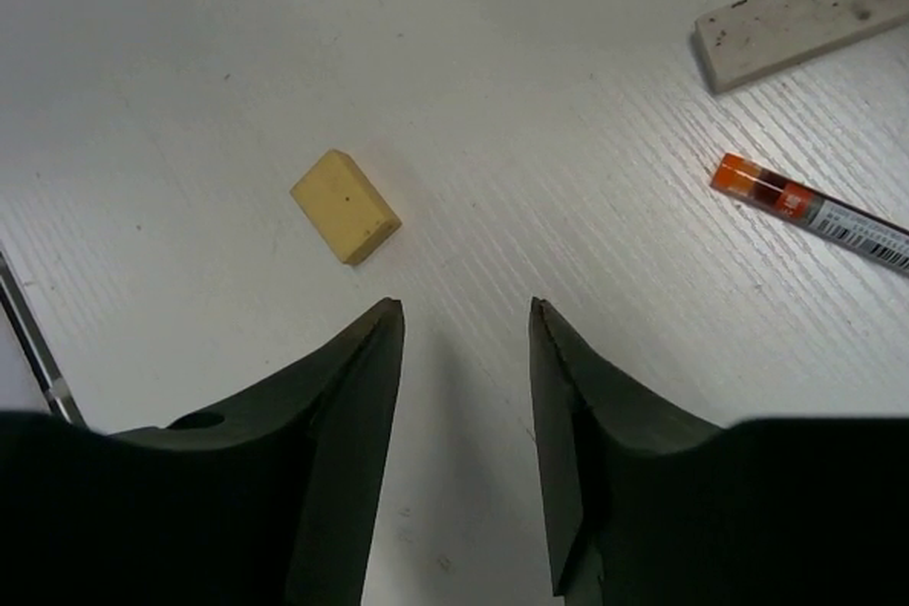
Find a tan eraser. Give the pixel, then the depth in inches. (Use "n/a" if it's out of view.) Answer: (348,207), 7.7 in
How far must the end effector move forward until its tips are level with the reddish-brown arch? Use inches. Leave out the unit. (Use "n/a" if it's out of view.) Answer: n/a
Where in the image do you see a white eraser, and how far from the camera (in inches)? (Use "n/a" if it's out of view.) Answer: (810,13), 6.2 in
